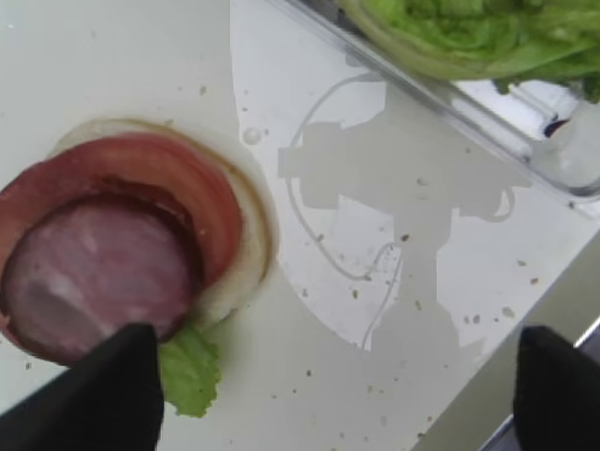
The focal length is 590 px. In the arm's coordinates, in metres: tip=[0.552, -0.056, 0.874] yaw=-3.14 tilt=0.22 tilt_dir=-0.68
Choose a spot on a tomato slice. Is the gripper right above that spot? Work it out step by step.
Tomato slice: at (158, 170)
Spot straight below the gripper: (382, 235)
Offset right in the picture ≈ -0.069 m
Offset up in the picture ≈ 0.026 m
Picture right, in the arm's axes = (cos(yaw), sin(yaw)) = (cos(-3.14), sin(-3.14)) = (-1.000, -0.002)
Picture up, in the arm's axes = (-sin(yaw), cos(yaw)) = (0.002, -1.000)
Move = offset right × picture right + offset up × picture up = -0.069 × (-1.000, -0.002) + 0.026 × (0.002, -1.000) = (0.069, -0.026) m
Target = tip + move = (0.552, -0.056) + (0.069, -0.026) = (0.621, -0.082) m
Distance to move = √(0.069² + (-0.026)²) = 0.074 m
Lined up (within 0.02 m)? 0.074 ≥ 0.02, so no
